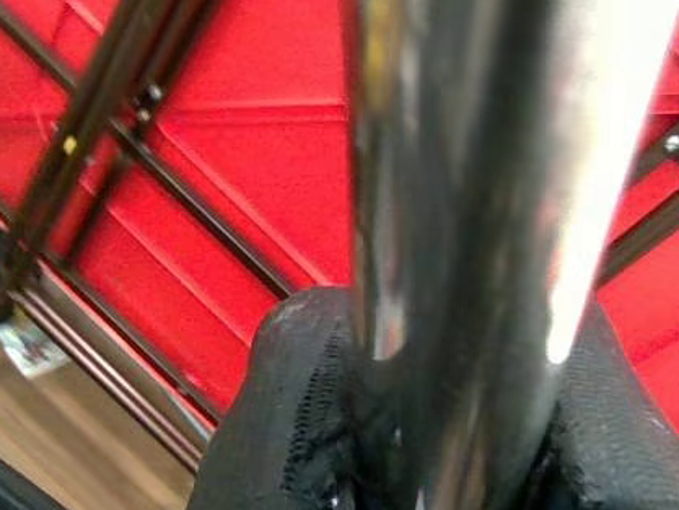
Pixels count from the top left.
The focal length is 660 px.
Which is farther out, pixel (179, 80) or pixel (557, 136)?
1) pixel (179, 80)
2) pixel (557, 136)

1

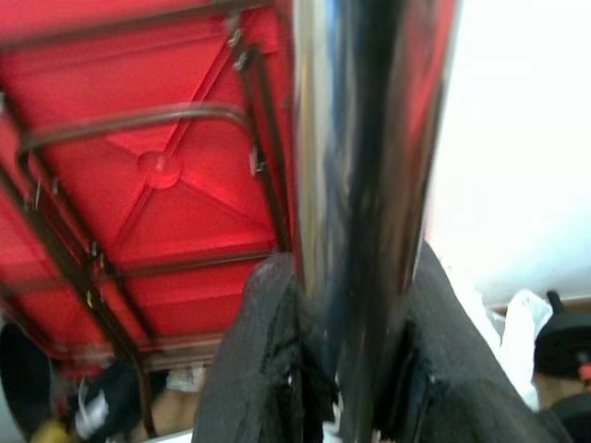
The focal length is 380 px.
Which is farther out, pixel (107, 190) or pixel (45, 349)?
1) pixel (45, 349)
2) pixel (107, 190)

1

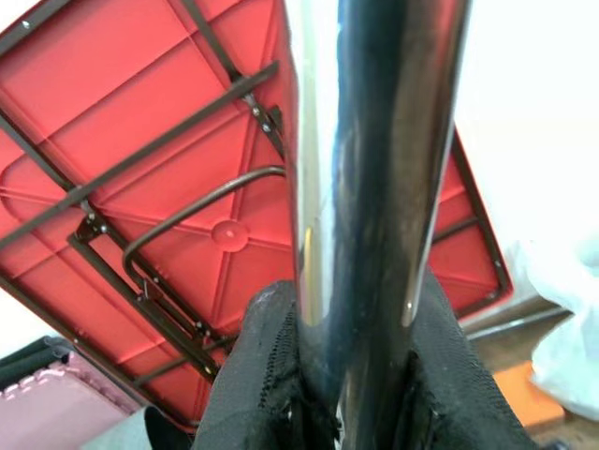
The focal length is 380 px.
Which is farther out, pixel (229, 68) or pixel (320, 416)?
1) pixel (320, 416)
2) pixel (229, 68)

2

